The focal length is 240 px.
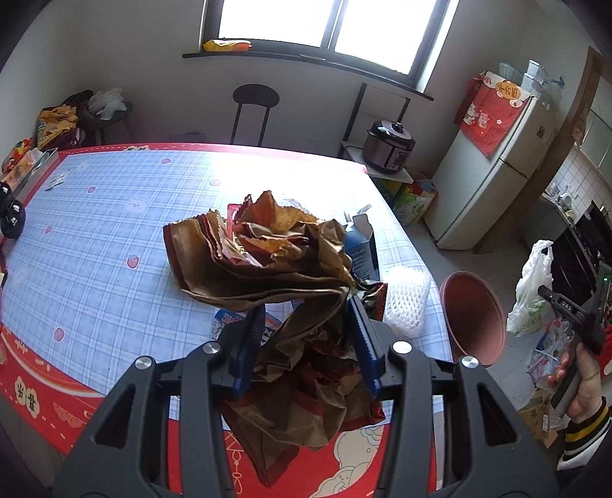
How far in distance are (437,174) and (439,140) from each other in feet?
0.951

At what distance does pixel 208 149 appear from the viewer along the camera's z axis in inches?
22.79

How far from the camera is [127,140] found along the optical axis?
1008mm

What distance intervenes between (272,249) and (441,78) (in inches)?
71.04

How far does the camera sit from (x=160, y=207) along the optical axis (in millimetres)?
419

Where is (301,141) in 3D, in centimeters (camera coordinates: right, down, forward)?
(-3.1, -69.2, 145.9)

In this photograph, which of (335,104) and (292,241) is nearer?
(292,241)

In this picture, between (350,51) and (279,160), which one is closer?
(279,160)

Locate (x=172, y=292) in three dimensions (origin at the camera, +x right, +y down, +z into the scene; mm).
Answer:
(-209, 72, 320)

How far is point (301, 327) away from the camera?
3.89 inches

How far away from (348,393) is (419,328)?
0.222m

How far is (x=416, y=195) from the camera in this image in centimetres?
155.2

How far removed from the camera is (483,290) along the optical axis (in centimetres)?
51.8

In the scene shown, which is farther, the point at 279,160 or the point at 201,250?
the point at 279,160

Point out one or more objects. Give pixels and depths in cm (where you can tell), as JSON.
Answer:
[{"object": "dark-framed window", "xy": [321, 23]}, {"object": "round black stool", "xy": [255, 97], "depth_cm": 99.9}]

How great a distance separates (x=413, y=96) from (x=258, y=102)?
1032 mm

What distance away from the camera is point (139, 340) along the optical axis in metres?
0.258

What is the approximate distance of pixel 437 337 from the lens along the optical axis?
32.0 cm
